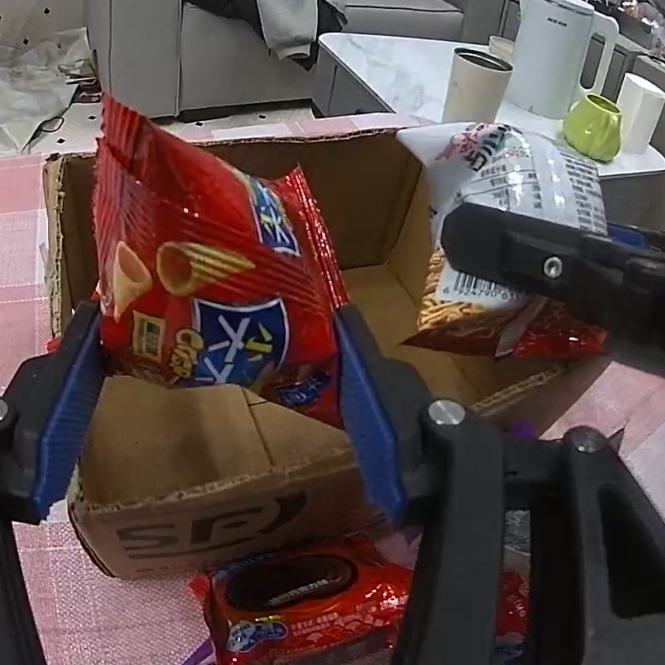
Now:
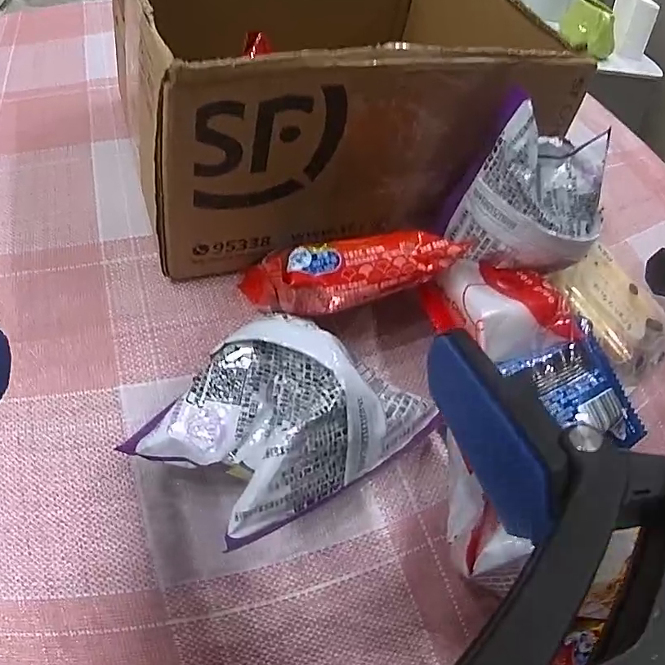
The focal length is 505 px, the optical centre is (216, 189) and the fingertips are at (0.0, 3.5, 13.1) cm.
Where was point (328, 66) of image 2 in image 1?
[283, 485]
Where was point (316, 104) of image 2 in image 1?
[267, 508]
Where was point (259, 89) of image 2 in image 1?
[192, 513]
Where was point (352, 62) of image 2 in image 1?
[314, 474]
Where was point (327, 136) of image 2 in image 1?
[282, 515]
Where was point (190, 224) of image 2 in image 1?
[128, 567]
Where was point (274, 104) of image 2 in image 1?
[213, 518]
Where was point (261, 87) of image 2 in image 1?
[194, 512]
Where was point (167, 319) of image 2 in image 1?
[113, 617]
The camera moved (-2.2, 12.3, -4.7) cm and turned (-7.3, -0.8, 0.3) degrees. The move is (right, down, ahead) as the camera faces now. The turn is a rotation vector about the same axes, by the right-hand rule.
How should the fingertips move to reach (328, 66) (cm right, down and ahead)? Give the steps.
In image 1: (283, 485)
Lens distortion: too large to triangulate
Depth: about 19.1 cm
Right of the camera: about 4.4 cm
Down from the camera: about -4.8 cm
From the fingertips = (right, down, depth) - fingertips = (4.4, -4.8, 19.1) - (0.0, 3.5, 13.1) = (4.4, -8.3, 6.0) cm
Between the fingers? no
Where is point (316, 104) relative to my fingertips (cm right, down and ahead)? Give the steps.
In image 1: (267, 508)
Lens distortion: too large to triangulate
Depth: about 20.2 cm
Right of the camera = (x - centre x) * depth / focal length = (316 - 216) * 20.2 / 505 = 4.0 cm
Down from the camera = (y - centre y) * depth / focal length = (104 - 189) * 20.2 / 505 = -3.4 cm
From the fingertips = (right, down, depth) - fingertips = (4.0, -3.4, 20.2) - (0.0, 3.5, 13.1) = (4.0, -6.9, 7.1) cm
Between the fingers? no
